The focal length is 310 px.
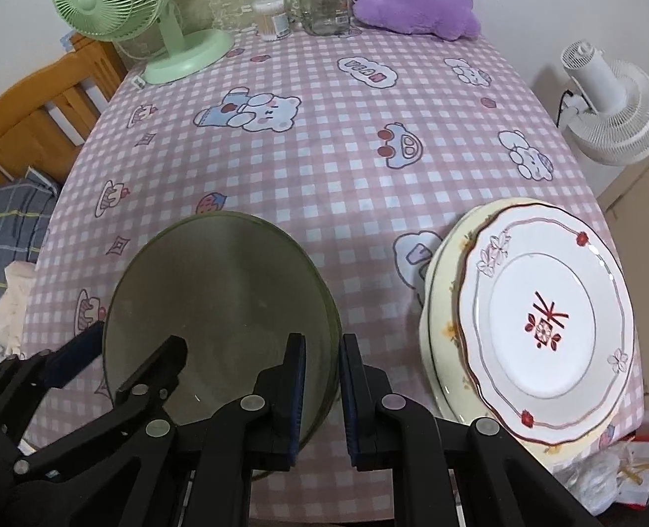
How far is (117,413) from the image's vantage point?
7.9cm

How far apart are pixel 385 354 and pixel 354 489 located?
0.341 ft

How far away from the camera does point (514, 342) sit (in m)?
0.181

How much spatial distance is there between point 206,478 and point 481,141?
14.30 inches

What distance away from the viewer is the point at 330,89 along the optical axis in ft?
1.096

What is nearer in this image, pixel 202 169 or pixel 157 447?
pixel 157 447

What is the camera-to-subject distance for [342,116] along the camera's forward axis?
1.025 feet

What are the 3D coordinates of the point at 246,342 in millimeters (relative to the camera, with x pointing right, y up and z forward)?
(-42, -43, 156)

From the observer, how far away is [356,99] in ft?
1.063

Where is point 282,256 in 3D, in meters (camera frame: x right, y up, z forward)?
(-0.018, 0.003, 0.135)

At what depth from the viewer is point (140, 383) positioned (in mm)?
101

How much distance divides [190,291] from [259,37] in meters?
0.496

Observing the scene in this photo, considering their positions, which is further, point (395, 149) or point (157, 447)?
point (395, 149)

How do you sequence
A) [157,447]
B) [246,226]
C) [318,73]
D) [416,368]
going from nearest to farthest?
[157,447] → [246,226] → [416,368] → [318,73]

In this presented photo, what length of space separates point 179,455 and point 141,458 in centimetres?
1.2

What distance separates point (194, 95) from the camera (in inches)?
14.06

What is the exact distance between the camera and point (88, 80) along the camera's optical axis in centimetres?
45.7

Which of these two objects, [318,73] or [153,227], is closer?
[153,227]

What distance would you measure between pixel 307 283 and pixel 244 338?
57 millimetres

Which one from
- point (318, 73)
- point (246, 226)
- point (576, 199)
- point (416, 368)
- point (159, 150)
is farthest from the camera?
point (318, 73)

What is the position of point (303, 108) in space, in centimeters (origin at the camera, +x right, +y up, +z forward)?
(-2.4, 17.9, 32.1)

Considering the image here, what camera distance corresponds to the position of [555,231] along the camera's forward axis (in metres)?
0.192

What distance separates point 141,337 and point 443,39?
59.1 centimetres
